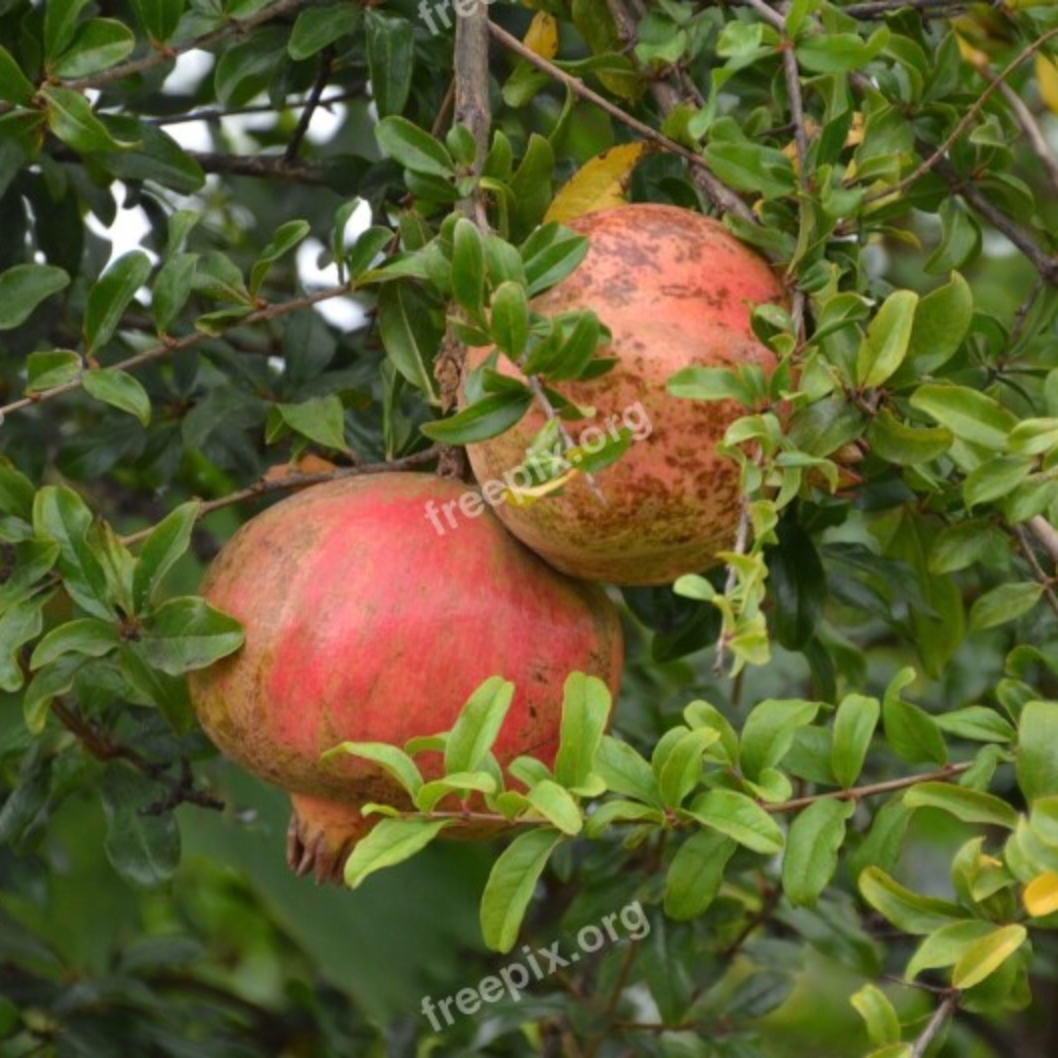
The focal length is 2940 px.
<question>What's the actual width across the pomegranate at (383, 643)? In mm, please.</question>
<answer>87</answer>
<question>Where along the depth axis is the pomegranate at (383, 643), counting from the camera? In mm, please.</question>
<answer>608</answer>
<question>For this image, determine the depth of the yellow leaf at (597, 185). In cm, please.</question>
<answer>67.0</answer>
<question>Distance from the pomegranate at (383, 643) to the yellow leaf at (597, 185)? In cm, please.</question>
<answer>12.7</answer>
